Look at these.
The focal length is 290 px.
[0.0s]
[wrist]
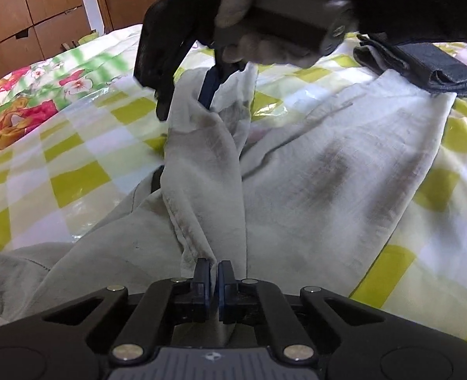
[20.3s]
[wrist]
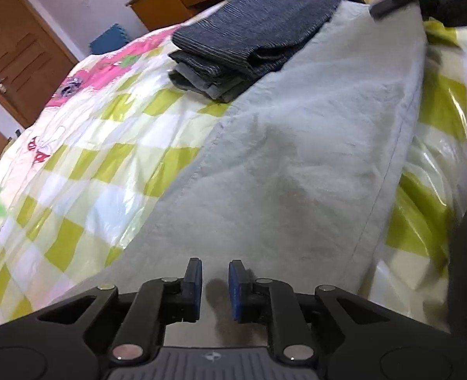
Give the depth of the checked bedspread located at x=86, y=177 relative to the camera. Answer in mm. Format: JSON {"answer_mm": 342}
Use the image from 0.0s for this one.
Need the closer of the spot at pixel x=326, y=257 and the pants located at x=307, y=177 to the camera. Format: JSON {"answer": "spot at pixel x=326, y=257"}
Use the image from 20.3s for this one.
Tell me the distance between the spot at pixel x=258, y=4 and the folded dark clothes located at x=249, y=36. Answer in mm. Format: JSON {"answer_mm": 117}
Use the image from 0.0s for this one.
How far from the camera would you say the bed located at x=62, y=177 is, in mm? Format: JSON {"answer_mm": 258}
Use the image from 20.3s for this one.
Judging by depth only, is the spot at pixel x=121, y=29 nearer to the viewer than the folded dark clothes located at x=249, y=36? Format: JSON {"answer": false}
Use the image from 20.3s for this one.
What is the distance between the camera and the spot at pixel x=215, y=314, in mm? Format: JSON {"answer_mm": 150}
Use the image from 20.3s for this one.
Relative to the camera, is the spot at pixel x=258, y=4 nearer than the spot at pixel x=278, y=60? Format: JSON {"answer": false}
